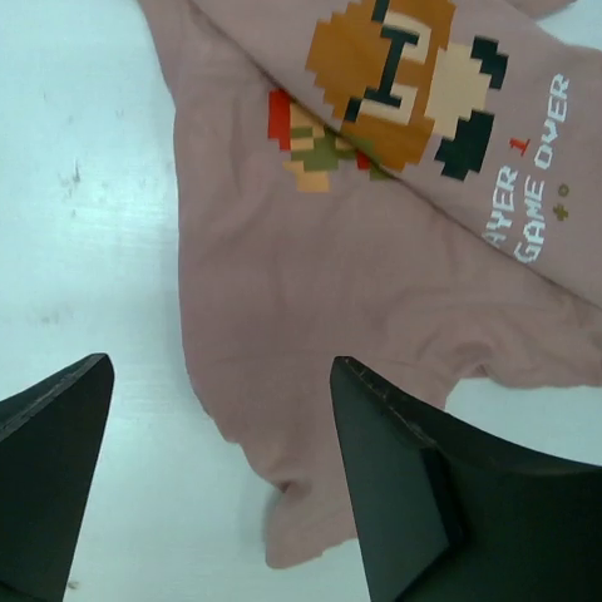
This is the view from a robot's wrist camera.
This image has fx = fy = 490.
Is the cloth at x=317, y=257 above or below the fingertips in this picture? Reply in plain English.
In the picture, the cloth at x=317, y=257 is above the fingertips.

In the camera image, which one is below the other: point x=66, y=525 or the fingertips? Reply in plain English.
Point x=66, y=525 appears below the fingertips in the camera image.

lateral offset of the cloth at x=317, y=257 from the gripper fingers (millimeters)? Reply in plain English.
Taken left-right from the claw, the cloth at x=317, y=257 is located 54 mm to the right.

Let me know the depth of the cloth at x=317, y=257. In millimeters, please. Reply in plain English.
The camera sees the cloth at x=317, y=257 at a depth of 307 mm.

